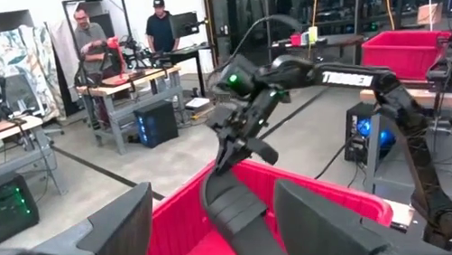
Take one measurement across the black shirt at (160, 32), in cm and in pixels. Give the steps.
Actual size: about 35.1 cm
Edges: (148, 35), (171, 31)
Size in the image = sqrt((171 - 148)^2 + (35 - 31)^2) = 23 px
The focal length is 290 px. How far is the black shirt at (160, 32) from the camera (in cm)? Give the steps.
Depth = focal length * actual size / size in the image = 290 * 35.1 / 23 = 442.6 cm
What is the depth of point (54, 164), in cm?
299.9
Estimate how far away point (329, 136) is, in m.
3.15
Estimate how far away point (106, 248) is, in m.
0.06
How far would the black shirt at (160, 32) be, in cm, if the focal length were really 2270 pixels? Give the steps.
Depth = focal length * actual size / size in the image = 2270 * 35.1 / 23 = 3464.2 cm
